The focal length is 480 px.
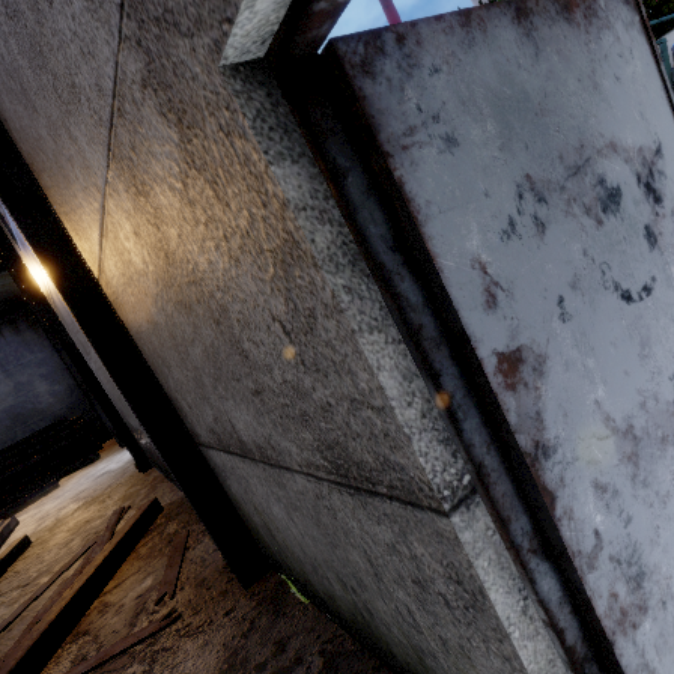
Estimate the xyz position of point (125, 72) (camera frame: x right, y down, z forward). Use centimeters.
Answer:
(-53, -67, 130)

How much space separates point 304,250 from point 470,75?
58 centimetres

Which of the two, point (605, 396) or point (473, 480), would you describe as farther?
point (605, 396)

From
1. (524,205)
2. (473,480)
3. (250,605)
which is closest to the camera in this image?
(473,480)

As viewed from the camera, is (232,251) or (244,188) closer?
(244,188)

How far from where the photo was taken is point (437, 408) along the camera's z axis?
1060 mm

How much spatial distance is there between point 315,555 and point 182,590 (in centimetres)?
254

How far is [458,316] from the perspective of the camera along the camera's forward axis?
3.39 feet

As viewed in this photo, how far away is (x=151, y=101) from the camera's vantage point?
1.26 metres

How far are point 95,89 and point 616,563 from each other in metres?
1.99

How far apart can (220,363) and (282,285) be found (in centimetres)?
88

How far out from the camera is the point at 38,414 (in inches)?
924

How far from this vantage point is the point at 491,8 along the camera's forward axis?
1202 mm

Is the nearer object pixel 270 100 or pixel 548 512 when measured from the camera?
pixel 270 100

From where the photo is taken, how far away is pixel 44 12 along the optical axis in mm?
1588

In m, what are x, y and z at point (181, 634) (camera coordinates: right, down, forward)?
(-1.15, 2.22, 3.46)

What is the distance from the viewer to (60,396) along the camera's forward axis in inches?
945

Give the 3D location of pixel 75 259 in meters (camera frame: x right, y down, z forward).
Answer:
(-1.78, -0.52, 3.42)

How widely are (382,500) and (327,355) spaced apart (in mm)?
452

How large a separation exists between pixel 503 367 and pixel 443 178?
1.43 ft

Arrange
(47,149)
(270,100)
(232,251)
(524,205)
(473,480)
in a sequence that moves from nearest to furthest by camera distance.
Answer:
(270,100)
(473,480)
(524,205)
(232,251)
(47,149)

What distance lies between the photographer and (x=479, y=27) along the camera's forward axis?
1.17m

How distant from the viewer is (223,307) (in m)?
1.58
